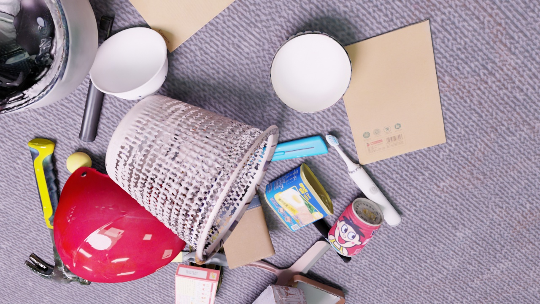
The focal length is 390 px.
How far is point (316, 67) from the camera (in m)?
0.541
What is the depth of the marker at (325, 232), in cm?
74.1
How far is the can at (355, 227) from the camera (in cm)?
68.9
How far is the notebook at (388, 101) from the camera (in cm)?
62.0
